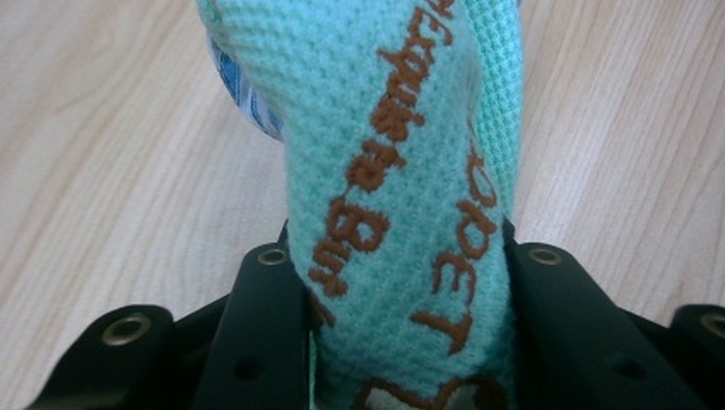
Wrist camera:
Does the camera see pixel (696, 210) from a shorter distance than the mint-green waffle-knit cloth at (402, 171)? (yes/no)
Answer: no
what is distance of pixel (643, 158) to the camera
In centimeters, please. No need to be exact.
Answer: Approximately 13 cm.
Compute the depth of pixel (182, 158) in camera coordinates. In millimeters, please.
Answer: Somewhere near 142 mm.
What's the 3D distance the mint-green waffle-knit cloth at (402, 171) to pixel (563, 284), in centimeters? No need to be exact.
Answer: The distance is about 4 cm.
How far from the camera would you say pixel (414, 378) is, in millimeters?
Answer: 66 mm, roughly.
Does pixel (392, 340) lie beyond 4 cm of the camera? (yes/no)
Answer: yes
